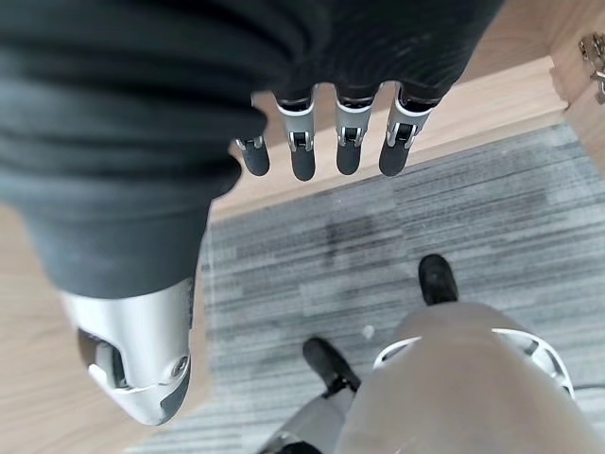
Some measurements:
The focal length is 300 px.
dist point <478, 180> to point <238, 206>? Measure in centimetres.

Approximately 52.9 cm.

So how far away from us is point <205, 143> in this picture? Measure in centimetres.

Approximately 5.8 cm.

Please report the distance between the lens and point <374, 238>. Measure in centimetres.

Approximately 67.0 cm.

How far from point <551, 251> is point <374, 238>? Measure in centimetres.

Approximately 32.3 cm.

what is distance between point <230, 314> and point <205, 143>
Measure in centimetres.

Approximately 72.7 cm.

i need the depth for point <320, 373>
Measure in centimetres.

Approximately 62.8 cm.

